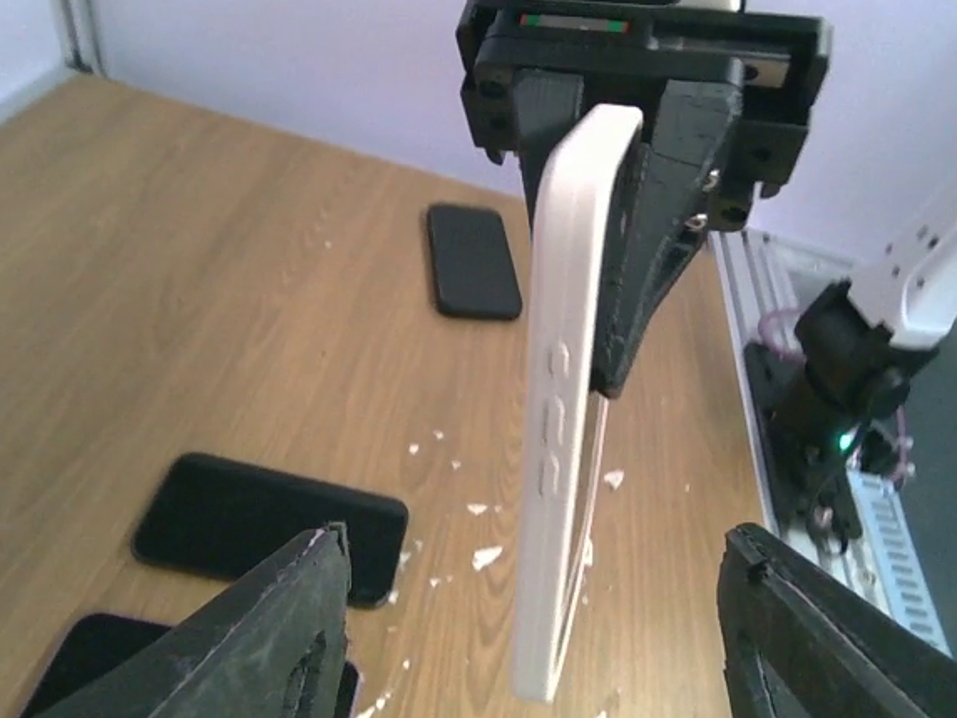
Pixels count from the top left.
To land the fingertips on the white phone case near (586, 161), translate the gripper 1.0 cm right, 4.8 cm up and 5.0 cm forward.
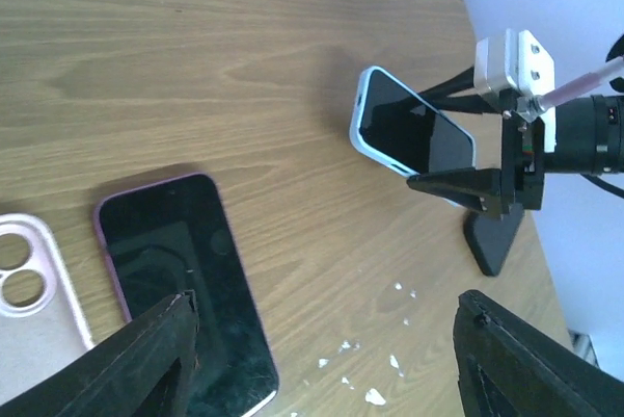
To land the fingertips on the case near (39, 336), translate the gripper 12.7 cm left, 7.2 cm down and 6.0 cm forward.
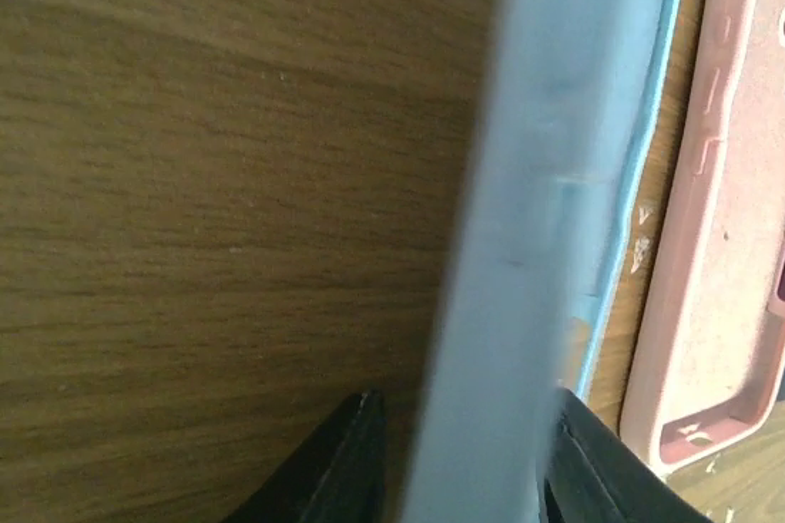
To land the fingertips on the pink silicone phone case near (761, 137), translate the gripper 8.9 cm right, 2.5 cm up and 8.5 cm forward.
